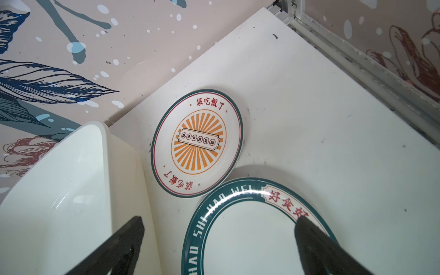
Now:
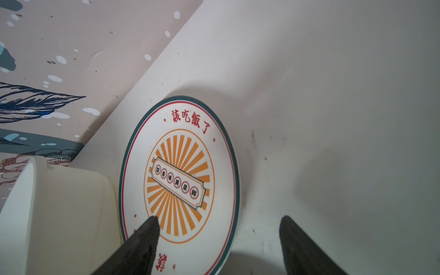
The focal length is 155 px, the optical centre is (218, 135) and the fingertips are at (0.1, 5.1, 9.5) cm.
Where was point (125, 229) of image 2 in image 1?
[157, 174]
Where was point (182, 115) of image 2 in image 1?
[204, 101]
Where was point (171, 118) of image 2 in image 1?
[195, 103]
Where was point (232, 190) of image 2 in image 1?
[238, 134]
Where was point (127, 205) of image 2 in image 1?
[157, 161]
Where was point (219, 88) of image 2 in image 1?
[228, 87]
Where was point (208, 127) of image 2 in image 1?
[222, 105]
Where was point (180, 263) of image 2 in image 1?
[203, 181]
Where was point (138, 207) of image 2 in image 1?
[166, 161]
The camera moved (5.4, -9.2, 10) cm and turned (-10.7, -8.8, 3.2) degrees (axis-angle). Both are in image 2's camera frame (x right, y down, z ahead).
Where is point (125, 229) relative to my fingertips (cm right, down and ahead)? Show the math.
Same point in image 1: (157, 174)
Lens distortion: small
Corrected for the turn = (157, 174) rotated by (10.7, 8.8, -3.2) degrees = (186, 146)
Disparity in y = 146 − 229 = -83 px
Pixels from centre = 146 − 135 = 11 px
Depth = (focal length × move down − pixels from centre × move ahead) / disparity = (155 × (-9.2) − 11 × 10) / (-83) = (-1426 − 110) / (-83) = -1536 / (-83) = 18.5 cm
Right of the camera ≈ -11.2 cm
Down from the camera ≈ 10.5 cm
Offset = (right, down, depth) − fingertips = (-11.2, 10.5, 18.5) − (0.1, 5.1, 9.5) = (-11.3, 5.4, 9.0) cm
Between the fingers? no
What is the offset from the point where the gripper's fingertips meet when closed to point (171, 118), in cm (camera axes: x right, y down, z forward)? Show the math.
Same point in image 1: (195, 103)
Lens distortion: small
Corrected for the turn = (195, 103) rotated by (10.7, 8.8, -3.2) degrees = (216, 73)
Disparity in x = 216 − 171 = 45 px
Pixels from centre = 216 − 218 = -2 px
Depth = (focal length × move right − pixels from centre × move ahead) / disparity = (155 × 5.4 − (-2) × 10) / 45 = (837 − (-20)) / 45 = 857 / 45 = 19.0 cm
Right of the camera = (x − centre x) × depth / focal length = (171 − 218) × 19.0 / 155 = -5.8 cm
Down from the camera = (y − centre y) × depth / focal length = (118 − 135) × 19.0 / 155 = -2.1 cm
Offset = (right, down, depth) − fingertips = (-5.8, -2.1, 19.0) − (0.1, 5.1, 9.5) = (-5.9, -7.2, 9.5) cm
Between the fingers? no
